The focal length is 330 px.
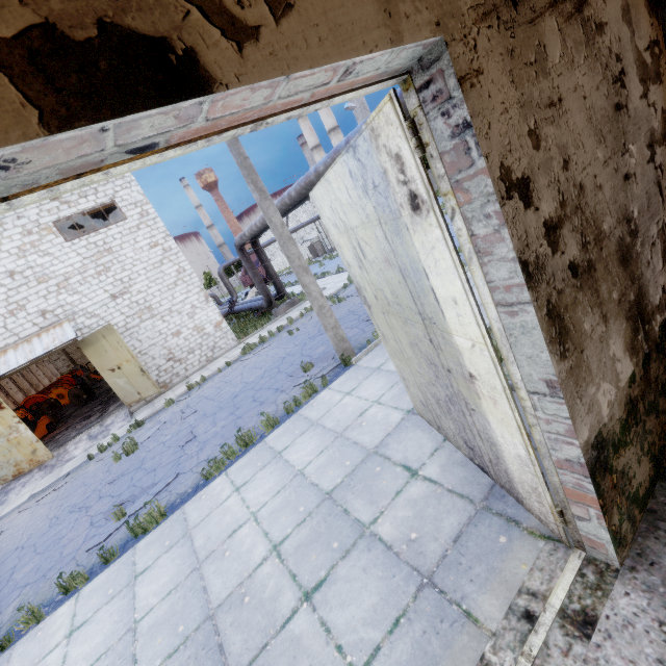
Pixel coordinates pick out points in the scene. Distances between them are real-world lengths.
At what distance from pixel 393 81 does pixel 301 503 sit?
535cm

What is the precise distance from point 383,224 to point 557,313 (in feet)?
4.91

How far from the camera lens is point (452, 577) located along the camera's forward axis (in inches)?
129

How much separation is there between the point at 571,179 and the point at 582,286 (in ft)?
2.36

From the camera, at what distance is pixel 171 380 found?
18.0 metres

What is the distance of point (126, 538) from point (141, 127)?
326 inches

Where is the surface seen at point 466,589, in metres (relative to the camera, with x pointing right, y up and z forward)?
(1.26, -2.41, 3.13)

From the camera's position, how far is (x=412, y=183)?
7.09 feet

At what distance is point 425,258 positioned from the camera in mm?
2537

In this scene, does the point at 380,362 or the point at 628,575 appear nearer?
the point at 628,575

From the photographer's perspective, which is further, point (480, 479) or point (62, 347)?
point (62, 347)

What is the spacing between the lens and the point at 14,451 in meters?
14.2

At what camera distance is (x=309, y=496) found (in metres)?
5.26

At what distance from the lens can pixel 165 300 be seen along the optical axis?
58.5ft

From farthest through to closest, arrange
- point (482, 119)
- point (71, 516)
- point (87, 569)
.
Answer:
point (71, 516)
point (87, 569)
point (482, 119)

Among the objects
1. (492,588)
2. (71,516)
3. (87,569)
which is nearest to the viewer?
(492,588)

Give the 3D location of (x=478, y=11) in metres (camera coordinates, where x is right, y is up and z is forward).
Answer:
(0.75, 1.65, 1.71)

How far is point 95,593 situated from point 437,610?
594 cm

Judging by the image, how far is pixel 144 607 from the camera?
487cm

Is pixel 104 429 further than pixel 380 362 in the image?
Yes

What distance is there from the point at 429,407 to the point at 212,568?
3.95 meters

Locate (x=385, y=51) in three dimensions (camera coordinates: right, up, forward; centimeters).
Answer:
(22, 119, 141)

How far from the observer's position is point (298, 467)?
6082 millimetres
